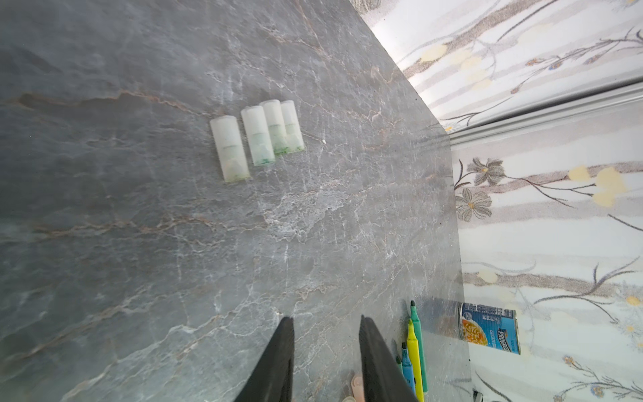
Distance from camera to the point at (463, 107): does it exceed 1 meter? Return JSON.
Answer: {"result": false}
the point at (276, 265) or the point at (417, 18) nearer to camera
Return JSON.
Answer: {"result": "point at (276, 265)"}
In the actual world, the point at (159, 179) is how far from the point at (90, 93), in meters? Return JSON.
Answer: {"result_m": 0.043}
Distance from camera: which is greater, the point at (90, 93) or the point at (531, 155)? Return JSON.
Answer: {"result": "point at (531, 155)"}
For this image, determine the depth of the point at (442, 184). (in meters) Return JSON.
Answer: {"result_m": 0.563}
